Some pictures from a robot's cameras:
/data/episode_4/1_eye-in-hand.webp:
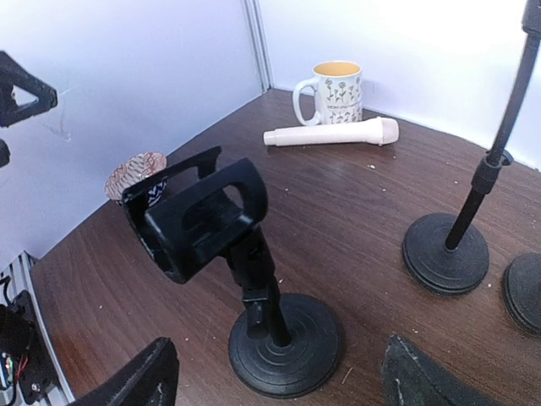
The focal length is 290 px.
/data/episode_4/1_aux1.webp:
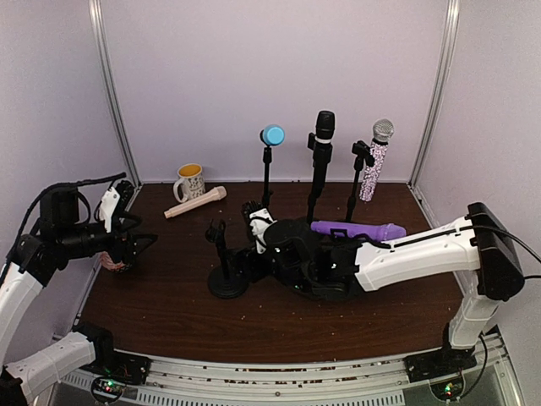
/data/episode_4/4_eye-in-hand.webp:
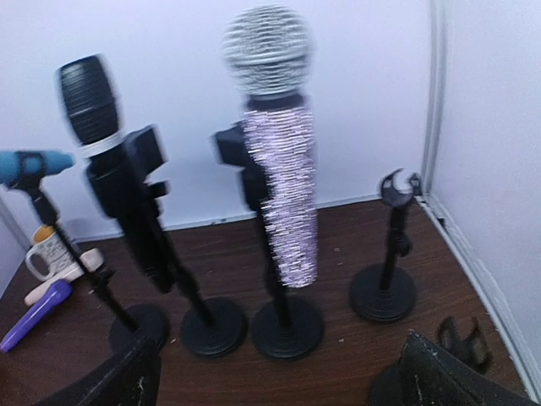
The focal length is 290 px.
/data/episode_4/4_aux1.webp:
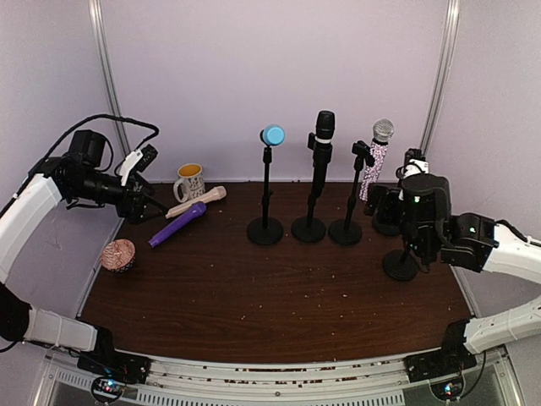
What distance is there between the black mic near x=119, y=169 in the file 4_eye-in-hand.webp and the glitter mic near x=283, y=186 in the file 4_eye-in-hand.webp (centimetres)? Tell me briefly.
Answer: Best guess: 12.3 cm.
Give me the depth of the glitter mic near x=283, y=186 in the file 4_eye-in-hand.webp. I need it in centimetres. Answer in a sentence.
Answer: It's 19.1 cm away.
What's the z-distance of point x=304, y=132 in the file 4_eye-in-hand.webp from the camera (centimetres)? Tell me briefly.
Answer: 17.1 cm or so.
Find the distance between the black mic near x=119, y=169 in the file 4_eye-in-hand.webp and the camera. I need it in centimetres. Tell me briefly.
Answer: Depth: 19.3 cm.
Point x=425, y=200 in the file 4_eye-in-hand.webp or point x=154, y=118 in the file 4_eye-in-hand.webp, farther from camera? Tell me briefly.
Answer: Point x=425, y=200 in the file 4_eye-in-hand.webp, by depth.
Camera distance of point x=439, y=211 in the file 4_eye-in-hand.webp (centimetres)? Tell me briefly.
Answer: Approximately 60.2 cm.
